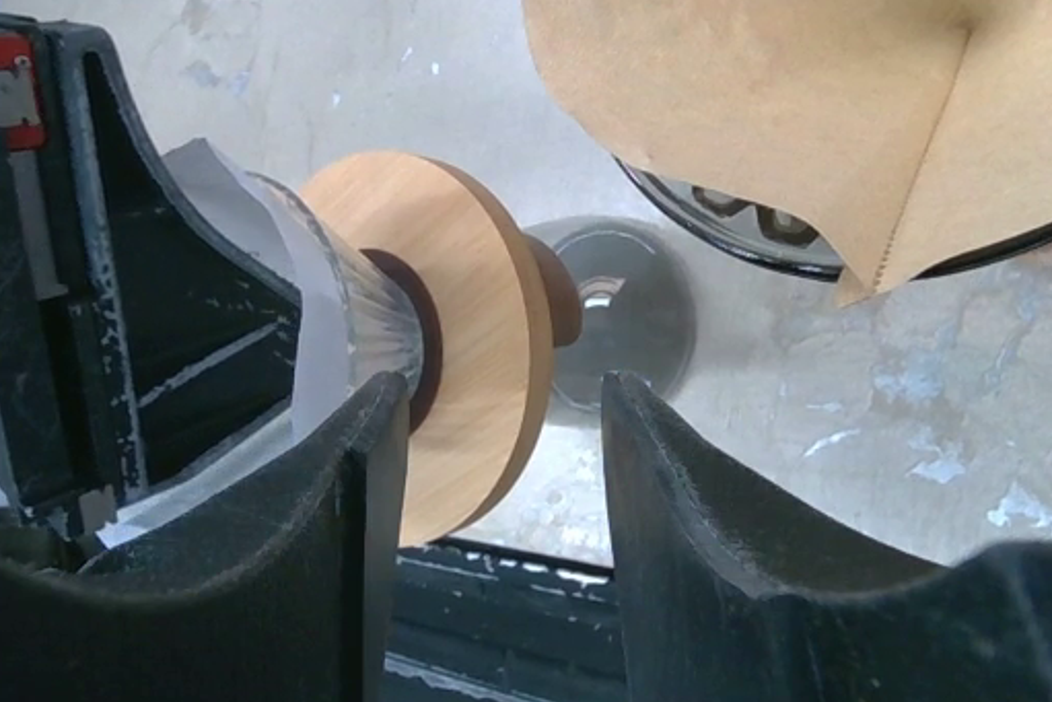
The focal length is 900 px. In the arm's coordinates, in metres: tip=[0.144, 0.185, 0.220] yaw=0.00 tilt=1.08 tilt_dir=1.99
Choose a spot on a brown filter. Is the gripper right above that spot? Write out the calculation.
Brown filter: at (923, 11)
Spot straight below the gripper: (866, 359)
Offset right in the image ≈ 0.050 m
Offset up in the image ≈ 0.077 m
Image right, in the arm's axes = (cos(yaw), sin(yaw)) = (cos(0.00), sin(0.00)) = (1.000, 0.000)
Image up, in the arm's axes = (-sin(yaw), cos(yaw)) = (0.000, 1.000)
Move = offset right × image right + offset up × image up = 0.050 × (1.000, 0.000) + 0.077 × (0.000, 1.000) = (0.050, 0.077) m
New position = tip + move = (0.144, 0.185) + (0.050, 0.077) = (0.194, 0.262) m
Distance to move = √(0.050² + 0.077²) = 0.092 m
Lined up (within 0.02 m)? 0.092 ≥ 0.02, so no
